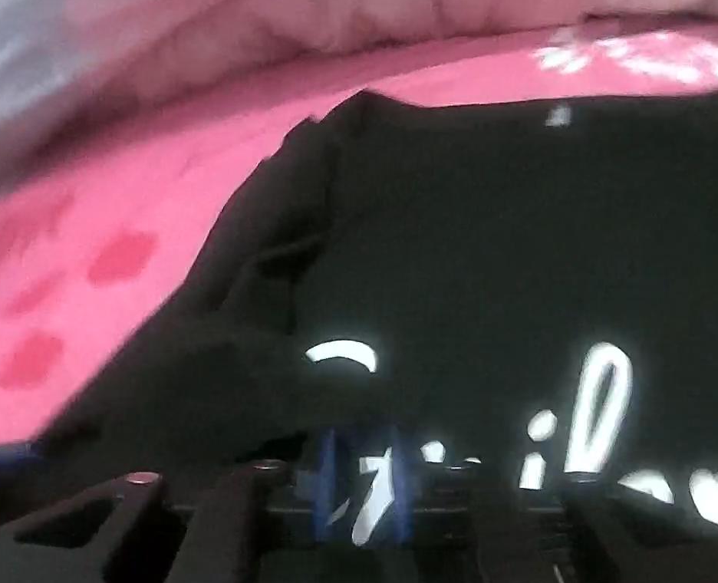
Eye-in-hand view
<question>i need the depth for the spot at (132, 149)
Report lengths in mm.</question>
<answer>Roughly 479 mm.</answer>
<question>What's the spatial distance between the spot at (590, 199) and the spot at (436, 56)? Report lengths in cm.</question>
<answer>Roughly 22.1 cm.</answer>
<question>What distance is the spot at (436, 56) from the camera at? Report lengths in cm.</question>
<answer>Roughly 42.3 cm.</answer>
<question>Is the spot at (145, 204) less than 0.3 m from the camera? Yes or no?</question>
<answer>No.</answer>
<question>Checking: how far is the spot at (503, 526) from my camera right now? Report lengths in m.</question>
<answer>Roughly 0.076 m.</answer>
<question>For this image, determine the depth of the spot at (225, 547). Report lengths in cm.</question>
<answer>Roughly 7.0 cm.</answer>
